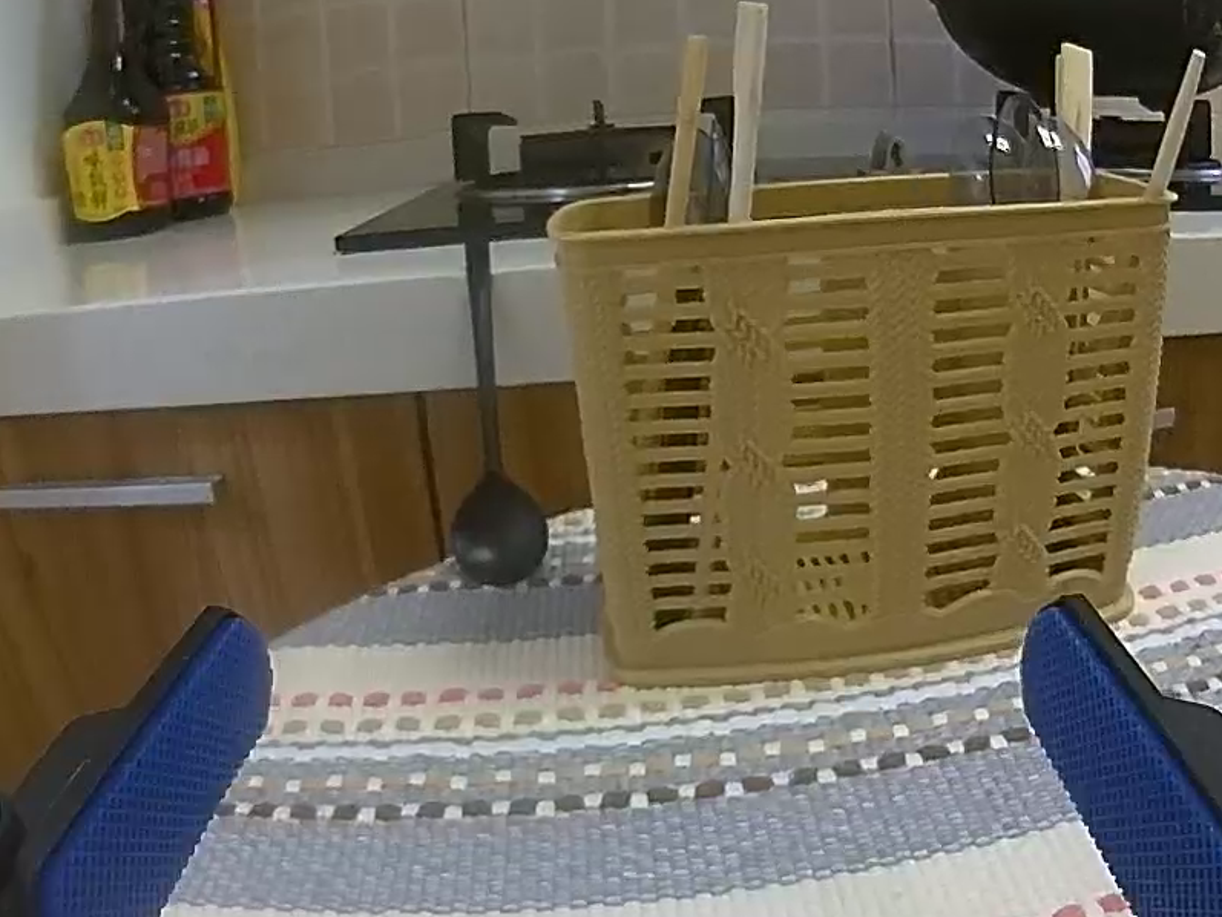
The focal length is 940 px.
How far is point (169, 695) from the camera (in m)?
0.085
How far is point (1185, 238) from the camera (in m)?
0.398
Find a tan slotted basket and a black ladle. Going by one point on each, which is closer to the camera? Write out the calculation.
Tan slotted basket: at (865, 411), depth ≈ 25.8 cm
Black ladle: at (499, 529), depth ≈ 34.9 cm
Comparison: 25.8 < 34.9
Closer to the camera: tan slotted basket
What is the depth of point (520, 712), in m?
0.277
